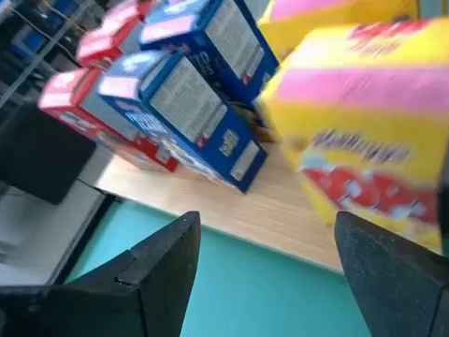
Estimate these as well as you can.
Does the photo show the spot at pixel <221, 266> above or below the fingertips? In the photo, the spot at pixel <221, 266> is below the fingertips.
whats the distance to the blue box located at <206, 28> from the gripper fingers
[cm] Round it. Approximately 14 centimetres.
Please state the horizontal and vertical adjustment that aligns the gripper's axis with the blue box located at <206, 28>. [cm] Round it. In the tool frame, pointing the fingers straight at the blue box located at <206, 28> calls for a shift of 3 centimetres to the left and 7 centimetres up.
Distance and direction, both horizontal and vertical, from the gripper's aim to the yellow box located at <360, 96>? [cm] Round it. That's 2 centimetres to the right and 5 centimetres up.
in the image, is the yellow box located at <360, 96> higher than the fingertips Yes.
